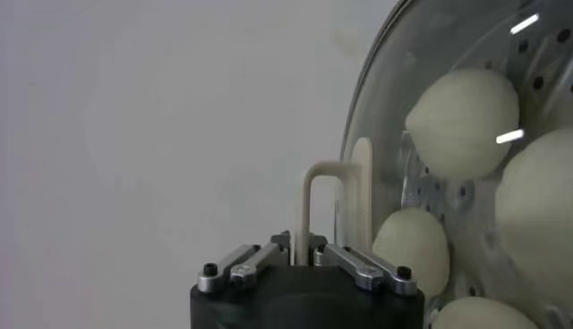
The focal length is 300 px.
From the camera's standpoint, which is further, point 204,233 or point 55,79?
point 55,79

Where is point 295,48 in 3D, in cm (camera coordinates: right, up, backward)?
(1.4, 22.5, -56.6)

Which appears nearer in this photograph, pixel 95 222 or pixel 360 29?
pixel 95 222

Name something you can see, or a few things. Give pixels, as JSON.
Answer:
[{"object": "cover", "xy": [394, 81]}]

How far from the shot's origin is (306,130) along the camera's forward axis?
0.522 m

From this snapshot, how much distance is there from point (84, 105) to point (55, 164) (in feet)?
0.381

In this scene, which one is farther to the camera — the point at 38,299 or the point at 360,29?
the point at 360,29

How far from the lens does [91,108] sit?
0.525 meters

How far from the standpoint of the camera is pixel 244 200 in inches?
19.39

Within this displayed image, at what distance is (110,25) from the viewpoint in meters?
0.565

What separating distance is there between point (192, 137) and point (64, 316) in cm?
33.5

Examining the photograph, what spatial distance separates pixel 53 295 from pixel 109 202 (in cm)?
15.8

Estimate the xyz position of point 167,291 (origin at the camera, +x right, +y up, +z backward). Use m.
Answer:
(-0.186, -0.194, -0.453)

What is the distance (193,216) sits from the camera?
0.483 meters

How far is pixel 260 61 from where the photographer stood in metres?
0.550

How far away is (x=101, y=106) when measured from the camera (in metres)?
0.526

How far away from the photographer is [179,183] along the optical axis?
1.619 feet

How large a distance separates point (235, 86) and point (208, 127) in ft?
0.297
